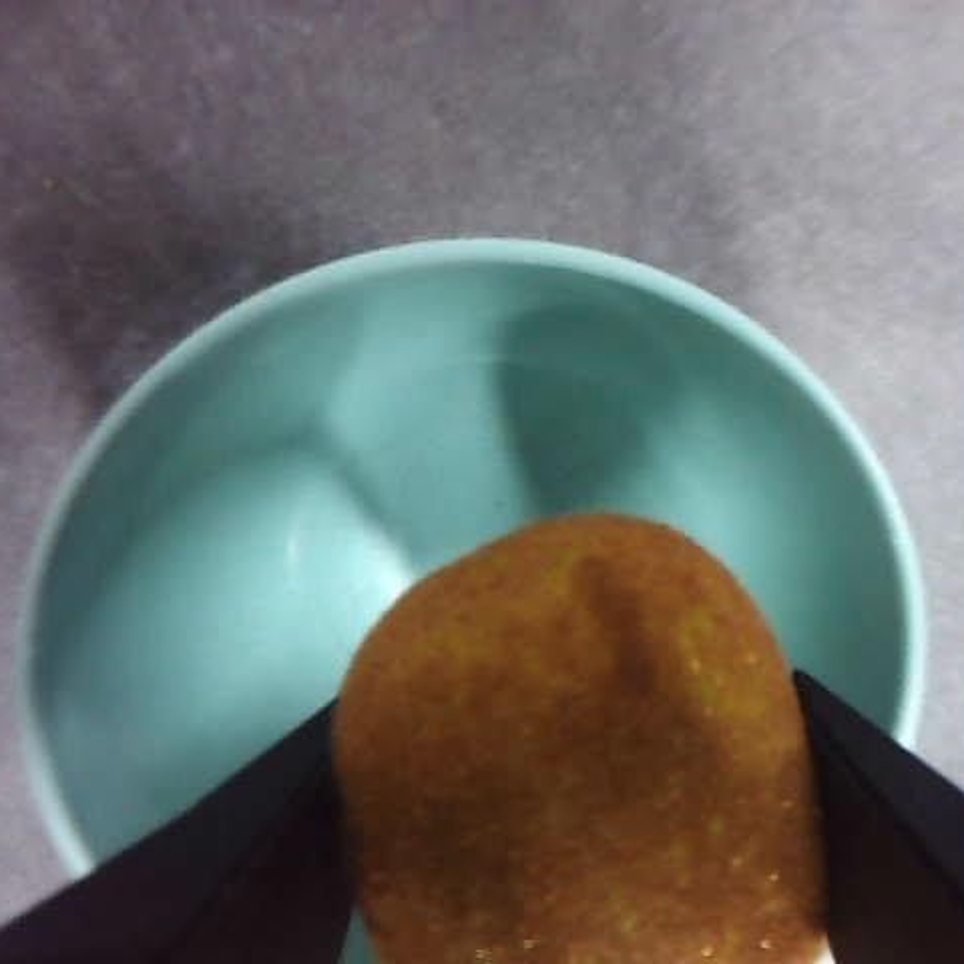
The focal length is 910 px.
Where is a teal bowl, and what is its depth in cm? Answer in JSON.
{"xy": [404, 402], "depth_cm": 16.6}
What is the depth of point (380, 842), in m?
0.09
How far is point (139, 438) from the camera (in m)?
0.13
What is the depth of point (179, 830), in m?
0.09
